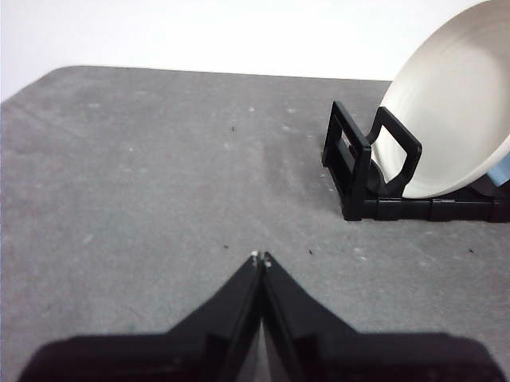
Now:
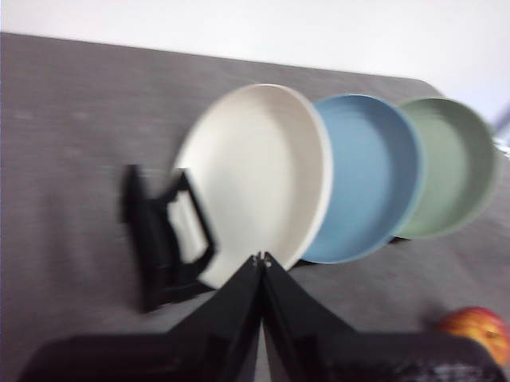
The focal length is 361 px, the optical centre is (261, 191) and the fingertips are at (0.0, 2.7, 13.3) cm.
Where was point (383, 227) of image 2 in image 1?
out of view
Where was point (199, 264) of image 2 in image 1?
[402, 174]
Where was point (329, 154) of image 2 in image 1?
out of view
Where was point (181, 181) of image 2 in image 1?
[381, 114]
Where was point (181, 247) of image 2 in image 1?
[383, 174]
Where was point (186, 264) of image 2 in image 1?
[388, 182]
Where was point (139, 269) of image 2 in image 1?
[341, 192]
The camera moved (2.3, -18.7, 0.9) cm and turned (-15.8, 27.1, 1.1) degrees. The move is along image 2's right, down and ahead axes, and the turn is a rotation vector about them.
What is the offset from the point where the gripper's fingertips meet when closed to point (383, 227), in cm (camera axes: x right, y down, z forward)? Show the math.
Match in image 1: out of view, so can't triangulate
Depth ~ 37.0 cm
Right of the camera = (x - centre x) * depth / focal length = (383 - 261) * 37.0 / 361 = 12.5 cm
Down from the camera = (y - centre y) * depth / focal length = (227 - 191) * 37.0 / 361 = 3.7 cm
From the fingertips = (right, down, depth) - fingertips = (12.5, 3.7, 37.0) - (0.0, 2.7, 13.3) = (12.5, 1.0, 23.7) cm
Would closing now pinch that exact spot? no
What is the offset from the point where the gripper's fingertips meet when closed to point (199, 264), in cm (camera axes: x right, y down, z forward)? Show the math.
Match in image 1: (402, 174)
Lens distortion: small
With the camera's turn undone = (402, 174) rotated by (15.8, -27.1, -1.1) degrees = (225, 72)
Shift in y = 72 - 264 = -192 px
Pixels from centre = 72 - 191 = -119 px
Depth = (focal length * move down - pixels from centre * move ahead) / shift = (361 * (-18.7) - (-119) * 0.9) / (-192) = (-6750.7 - (-107.1)) / (-192) = -6643.6 / (-192) = 34.6 cm
Right of the camera = (x - centre x) * depth / focal length = (199 - 261) * 34.6 / 361 = -5.9 cm
Down from the camera = (y - centre y) * depth / focal length = (264 - 191) * 34.6 / 361 = 7.0 cm
From the fingertips = (right, down, depth) - fingertips = (-5.9, 7.0, 34.6) - (0.0, 2.7, 13.3) = (-5.9, 4.3, 21.3) cm
Would closing now pinch that exact spot? no
